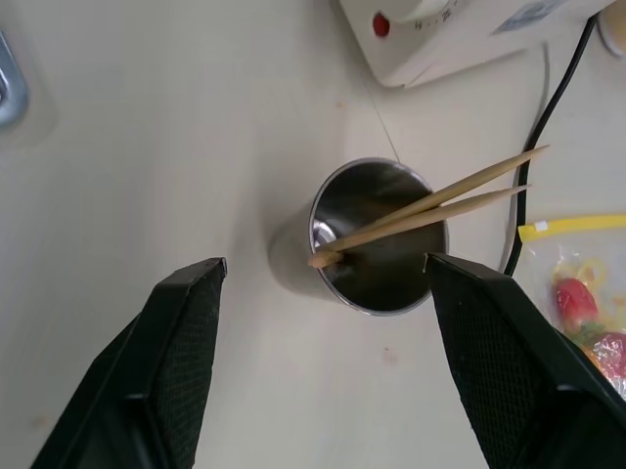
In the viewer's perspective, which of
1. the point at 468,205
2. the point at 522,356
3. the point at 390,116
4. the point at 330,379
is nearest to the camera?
the point at 522,356

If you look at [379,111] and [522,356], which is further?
[379,111]

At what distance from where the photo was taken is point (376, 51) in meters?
0.22

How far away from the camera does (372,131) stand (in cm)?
26.5

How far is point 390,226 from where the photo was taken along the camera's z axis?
17.2 cm

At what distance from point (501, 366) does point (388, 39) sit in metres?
0.20

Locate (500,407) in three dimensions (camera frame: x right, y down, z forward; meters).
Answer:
(0.034, 0.031, 0.067)

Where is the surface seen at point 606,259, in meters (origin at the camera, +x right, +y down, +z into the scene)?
(0.252, 0.022, 0.318)

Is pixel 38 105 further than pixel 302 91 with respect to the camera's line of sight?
No

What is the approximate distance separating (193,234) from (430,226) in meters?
0.12

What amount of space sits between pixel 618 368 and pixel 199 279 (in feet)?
1.04

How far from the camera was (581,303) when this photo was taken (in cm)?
29.3

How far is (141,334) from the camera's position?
6.4cm

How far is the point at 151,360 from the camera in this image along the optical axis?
6.0cm

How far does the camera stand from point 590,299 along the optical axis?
296 mm

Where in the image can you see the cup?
(380,237)

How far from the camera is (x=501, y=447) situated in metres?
0.07

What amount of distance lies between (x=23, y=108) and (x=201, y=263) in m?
0.16
